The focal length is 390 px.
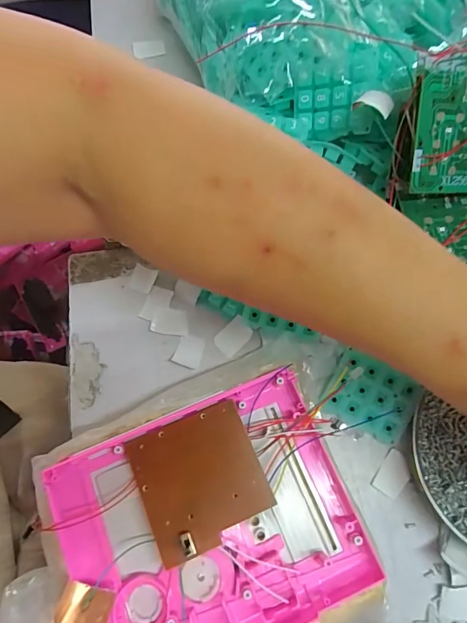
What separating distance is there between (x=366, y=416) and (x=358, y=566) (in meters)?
0.093

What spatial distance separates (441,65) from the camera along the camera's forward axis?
0.760 feet

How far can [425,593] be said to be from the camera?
24.6 cm

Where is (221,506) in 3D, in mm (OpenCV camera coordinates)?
(-7, 116, 227)

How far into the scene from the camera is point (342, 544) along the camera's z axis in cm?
22.7

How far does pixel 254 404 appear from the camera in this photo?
0.831ft

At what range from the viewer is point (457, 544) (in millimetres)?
245

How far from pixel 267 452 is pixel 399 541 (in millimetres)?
114

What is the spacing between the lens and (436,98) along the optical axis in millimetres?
239

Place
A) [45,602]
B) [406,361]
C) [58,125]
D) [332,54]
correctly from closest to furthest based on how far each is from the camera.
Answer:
[58,125] → [406,361] → [45,602] → [332,54]

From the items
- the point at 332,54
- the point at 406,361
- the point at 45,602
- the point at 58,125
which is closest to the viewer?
the point at 58,125

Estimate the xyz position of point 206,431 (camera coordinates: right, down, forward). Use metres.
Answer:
(-0.017, 0.076, 0.243)

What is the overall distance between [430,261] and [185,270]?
108 millimetres

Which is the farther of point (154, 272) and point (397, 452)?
point (154, 272)

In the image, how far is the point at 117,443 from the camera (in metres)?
0.239

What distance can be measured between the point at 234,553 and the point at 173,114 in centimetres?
22.5

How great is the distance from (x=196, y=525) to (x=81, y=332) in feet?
0.542

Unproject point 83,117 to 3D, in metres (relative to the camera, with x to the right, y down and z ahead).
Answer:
(-0.053, -0.068, 0.142)

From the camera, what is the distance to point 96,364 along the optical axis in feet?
0.971

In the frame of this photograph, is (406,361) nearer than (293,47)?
Yes

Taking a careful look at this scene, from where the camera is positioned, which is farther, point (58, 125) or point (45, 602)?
point (45, 602)

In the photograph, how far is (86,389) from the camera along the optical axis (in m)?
0.289

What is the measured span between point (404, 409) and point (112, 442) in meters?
0.197
